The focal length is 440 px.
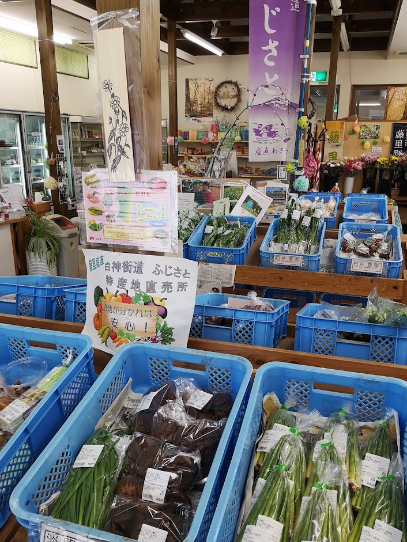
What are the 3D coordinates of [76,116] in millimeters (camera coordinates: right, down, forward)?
(-2619, -3197, 9288)

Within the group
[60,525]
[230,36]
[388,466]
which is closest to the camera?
[60,525]

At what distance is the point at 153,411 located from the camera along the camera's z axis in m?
1.24

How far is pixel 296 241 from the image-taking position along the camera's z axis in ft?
9.58

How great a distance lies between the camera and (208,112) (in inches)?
472

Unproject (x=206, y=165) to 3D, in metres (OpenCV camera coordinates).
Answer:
(0.05, -1.73, 7.25)

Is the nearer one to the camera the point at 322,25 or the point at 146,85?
the point at 146,85

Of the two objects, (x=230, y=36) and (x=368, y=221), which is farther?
(x=230, y=36)

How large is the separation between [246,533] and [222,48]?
12.3 metres

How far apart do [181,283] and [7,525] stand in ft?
2.88

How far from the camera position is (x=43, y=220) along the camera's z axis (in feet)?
16.5

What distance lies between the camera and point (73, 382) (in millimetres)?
1356

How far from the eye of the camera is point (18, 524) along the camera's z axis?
1082 mm

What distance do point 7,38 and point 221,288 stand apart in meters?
8.00

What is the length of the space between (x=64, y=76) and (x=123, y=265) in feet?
31.4

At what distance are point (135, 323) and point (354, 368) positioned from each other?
0.81 m

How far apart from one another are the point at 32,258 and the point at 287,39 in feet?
11.2

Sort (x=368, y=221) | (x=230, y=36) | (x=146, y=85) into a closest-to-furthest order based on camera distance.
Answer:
(x=146, y=85), (x=368, y=221), (x=230, y=36)

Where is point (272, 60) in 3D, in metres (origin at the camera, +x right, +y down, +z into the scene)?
(0.63, -1.92, 4.07)

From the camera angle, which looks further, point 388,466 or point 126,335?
point 126,335

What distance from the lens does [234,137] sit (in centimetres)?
606

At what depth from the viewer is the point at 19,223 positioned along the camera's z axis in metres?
5.04

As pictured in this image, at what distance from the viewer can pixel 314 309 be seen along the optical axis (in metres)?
2.01
